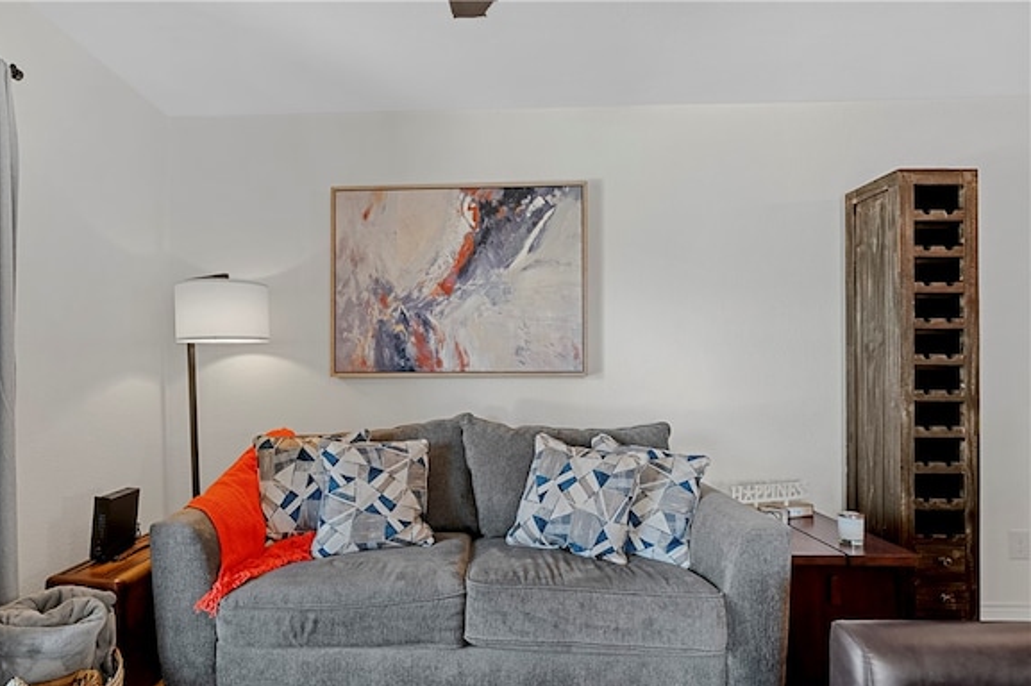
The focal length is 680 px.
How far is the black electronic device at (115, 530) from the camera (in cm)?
238.7
